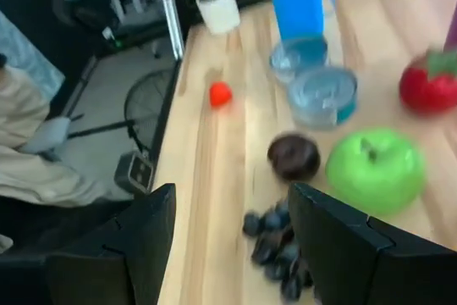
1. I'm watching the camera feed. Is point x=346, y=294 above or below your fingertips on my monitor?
Point x=346, y=294 appears below the fingertips in the photo.
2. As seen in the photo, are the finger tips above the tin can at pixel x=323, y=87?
No.
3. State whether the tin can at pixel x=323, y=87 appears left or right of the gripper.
In this image, the tin can at pixel x=323, y=87 sits on the gripper's right.
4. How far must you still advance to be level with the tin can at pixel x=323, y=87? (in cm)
Counting only the direction the gripper points, the tin can at pixel x=323, y=87 is ahead of the jaw tips by 26.3 cm.
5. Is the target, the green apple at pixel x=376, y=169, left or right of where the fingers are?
Relative to the end effector, the green apple at pixel x=376, y=169 falls on the right.
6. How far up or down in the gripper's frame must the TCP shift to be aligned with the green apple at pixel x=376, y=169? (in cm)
The gripper's vertical error to the green apple at pixel x=376, y=169, expressed in its own frame, is 3.8 cm down.
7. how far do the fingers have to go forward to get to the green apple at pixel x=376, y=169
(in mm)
Along the gripper's pointing direction, the green apple at pixel x=376, y=169 lies ahead of the fingertips by 111 mm.
